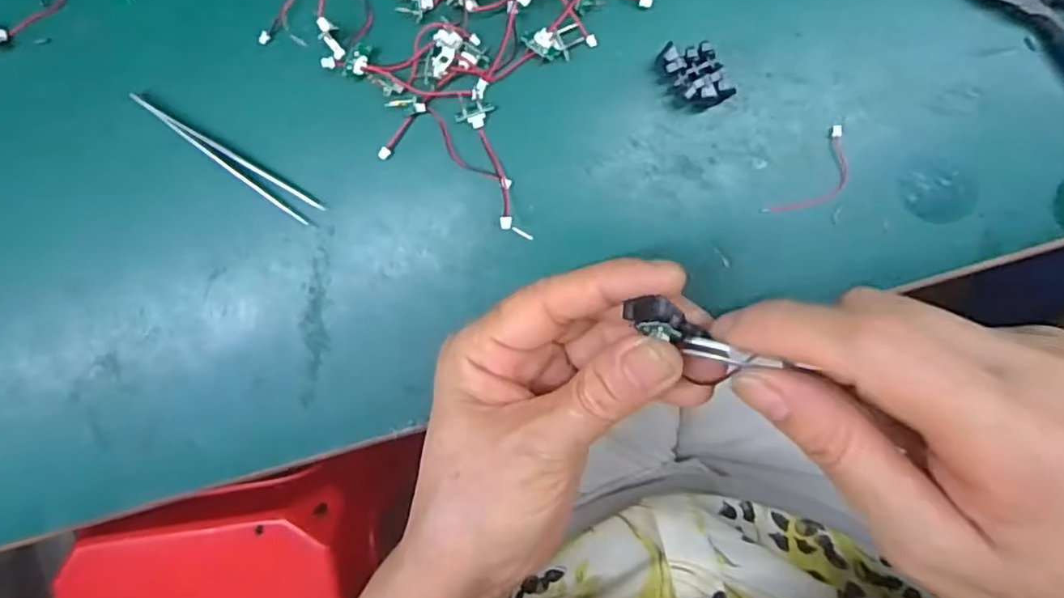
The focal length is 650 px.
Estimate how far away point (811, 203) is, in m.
0.254
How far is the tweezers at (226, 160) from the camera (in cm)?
29.2
